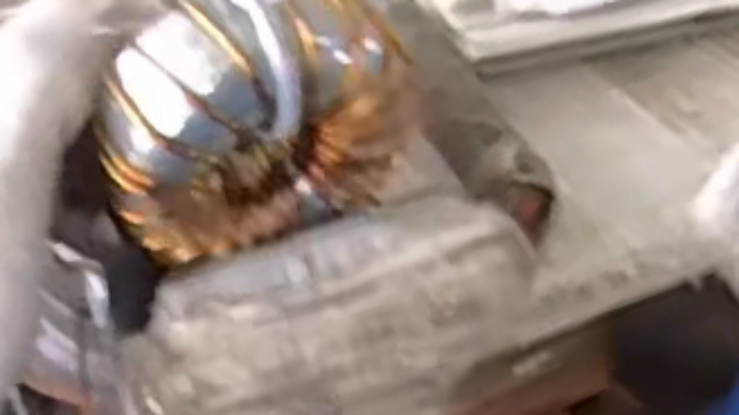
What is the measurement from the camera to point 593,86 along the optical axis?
580mm

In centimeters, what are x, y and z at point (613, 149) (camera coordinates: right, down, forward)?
(9.6, -2.2, 56.1)

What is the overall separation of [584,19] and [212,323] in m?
0.296

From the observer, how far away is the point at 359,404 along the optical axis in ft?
1.120

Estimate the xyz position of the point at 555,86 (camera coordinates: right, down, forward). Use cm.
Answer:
(7.5, -4.9, 57.9)

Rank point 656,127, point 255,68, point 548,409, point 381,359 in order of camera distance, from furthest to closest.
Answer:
point 548,409
point 656,127
point 381,359
point 255,68

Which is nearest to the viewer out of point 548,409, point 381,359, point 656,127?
point 381,359

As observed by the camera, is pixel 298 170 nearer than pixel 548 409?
Yes

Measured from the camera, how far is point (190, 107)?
0.305 meters

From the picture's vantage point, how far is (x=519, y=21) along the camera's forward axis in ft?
1.861

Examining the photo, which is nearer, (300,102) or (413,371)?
(300,102)

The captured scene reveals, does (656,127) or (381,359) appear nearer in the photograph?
(381,359)

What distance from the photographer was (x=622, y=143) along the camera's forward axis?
0.564 m

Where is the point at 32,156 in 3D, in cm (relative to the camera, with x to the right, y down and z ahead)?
(-7.4, -1.1, 30.4)

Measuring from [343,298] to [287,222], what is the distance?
0.024 metres

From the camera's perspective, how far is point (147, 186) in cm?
31.6

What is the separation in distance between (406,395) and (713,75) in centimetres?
29.3

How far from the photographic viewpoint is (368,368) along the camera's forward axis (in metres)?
0.339

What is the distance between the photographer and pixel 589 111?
0.573 meters

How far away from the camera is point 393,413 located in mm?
346

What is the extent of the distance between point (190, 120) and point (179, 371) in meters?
0.059

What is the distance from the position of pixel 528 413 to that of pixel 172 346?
0.853 m

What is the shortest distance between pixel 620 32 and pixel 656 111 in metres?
0.036
